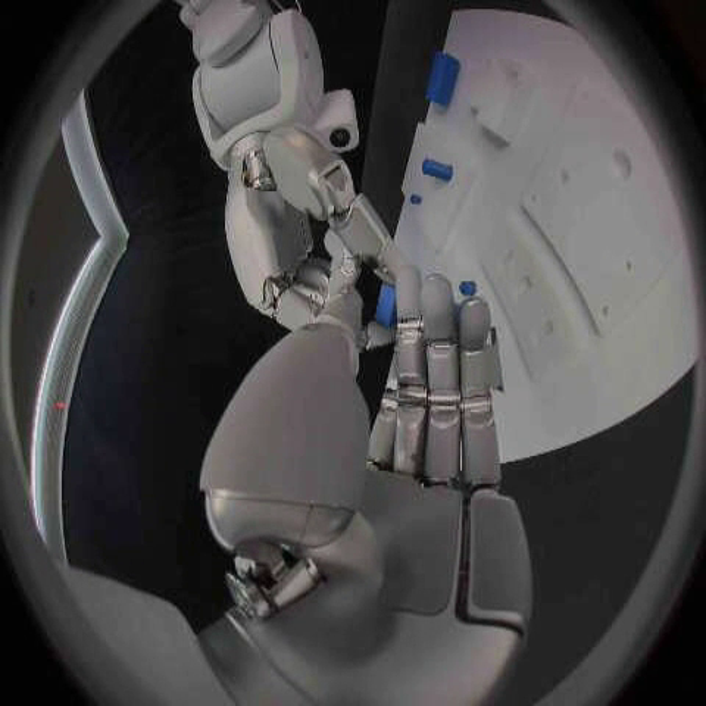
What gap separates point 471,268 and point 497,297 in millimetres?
47

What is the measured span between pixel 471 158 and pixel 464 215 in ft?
0.179

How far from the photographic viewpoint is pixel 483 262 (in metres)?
0.175

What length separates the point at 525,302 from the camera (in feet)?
0.425

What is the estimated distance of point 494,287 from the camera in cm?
16.4

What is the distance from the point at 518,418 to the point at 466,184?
202mm

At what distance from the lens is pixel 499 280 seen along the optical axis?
0.157 metres

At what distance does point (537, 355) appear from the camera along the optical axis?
123 millimetres

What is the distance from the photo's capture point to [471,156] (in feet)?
0.517

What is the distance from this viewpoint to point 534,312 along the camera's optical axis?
4.81 inches

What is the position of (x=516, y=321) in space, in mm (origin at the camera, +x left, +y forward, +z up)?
(-138, 141, 22)

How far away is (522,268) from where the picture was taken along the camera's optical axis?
12.8cm

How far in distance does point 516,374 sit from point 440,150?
0.759ft

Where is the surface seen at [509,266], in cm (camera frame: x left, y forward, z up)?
(-13.5, 14.2, 6.1)

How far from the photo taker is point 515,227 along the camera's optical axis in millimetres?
129

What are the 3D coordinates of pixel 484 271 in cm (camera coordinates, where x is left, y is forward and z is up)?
(-13.0, 17.5, 6.6)
